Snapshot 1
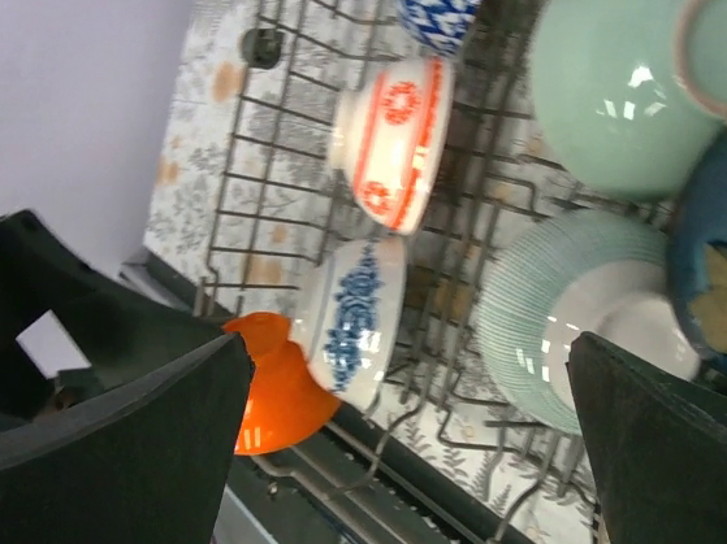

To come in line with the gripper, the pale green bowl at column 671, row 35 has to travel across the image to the left.
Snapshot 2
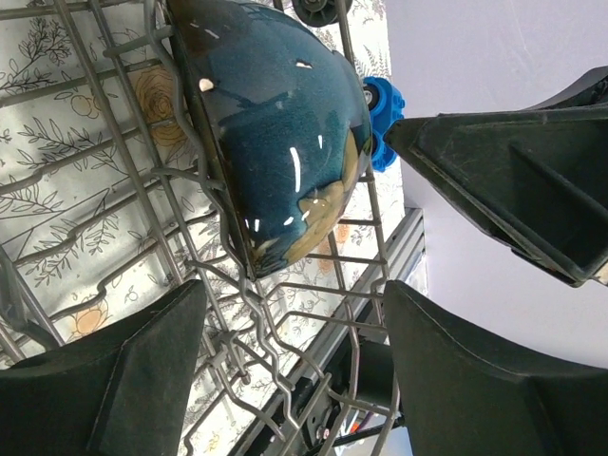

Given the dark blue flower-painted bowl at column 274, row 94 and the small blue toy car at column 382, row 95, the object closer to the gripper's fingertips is the dark blue flower-painted bowl.
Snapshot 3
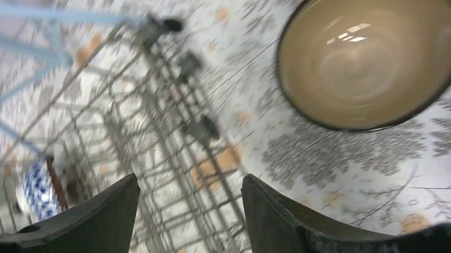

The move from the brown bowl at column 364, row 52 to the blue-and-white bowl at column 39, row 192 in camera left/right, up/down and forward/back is 38.3 cm to the left, 15.3 cm down and 14.8 cm forward.
